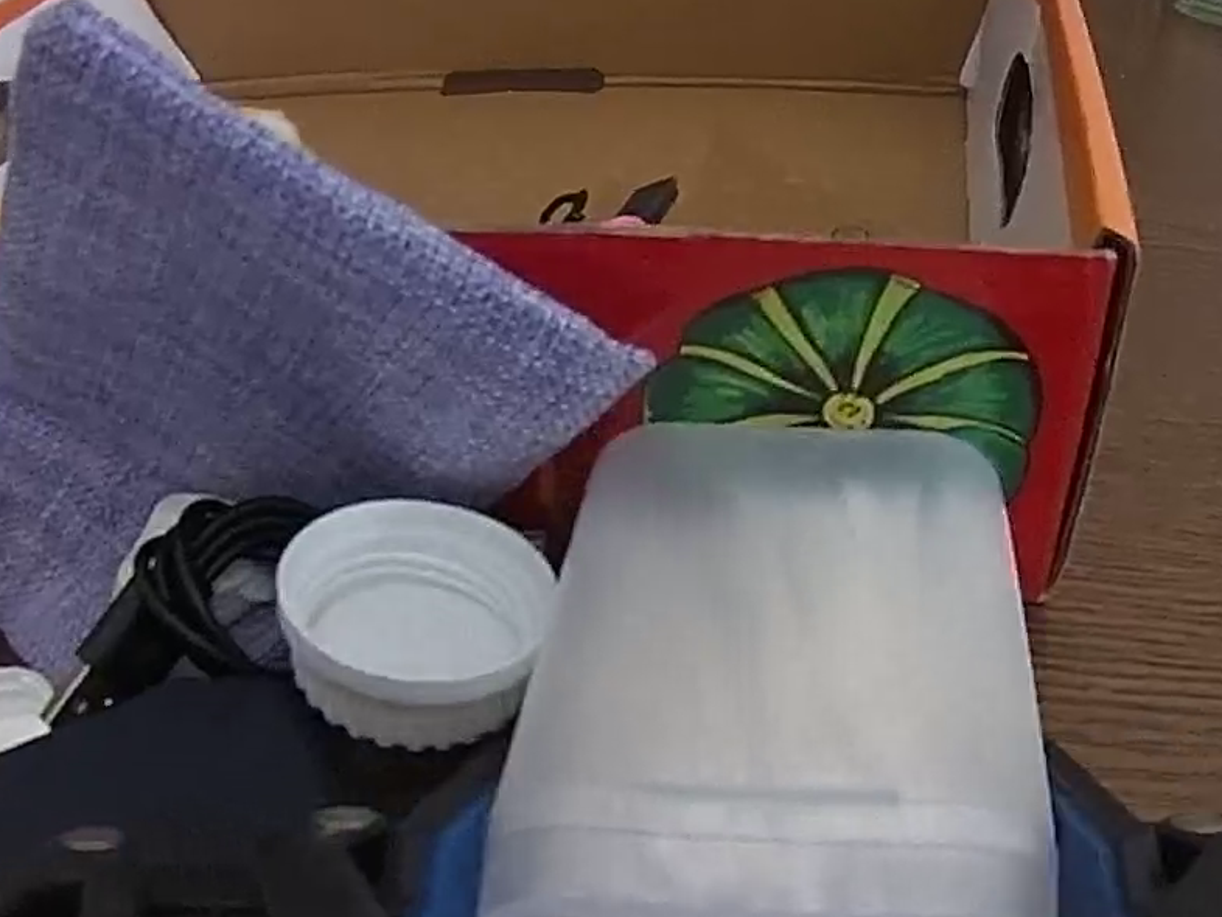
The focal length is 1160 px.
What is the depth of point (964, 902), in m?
0.100
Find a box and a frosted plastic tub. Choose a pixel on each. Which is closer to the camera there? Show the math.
Box: at (863, 83), depth ≈ 36.1 cm
Frosted plastic tub: at (768, 833), depth ≈ 10.5 cm
Comparison: 10.5 < 36.1
Closer to the camera: frosted plastic tub
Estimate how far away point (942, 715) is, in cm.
11.7
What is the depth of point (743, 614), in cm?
12.8
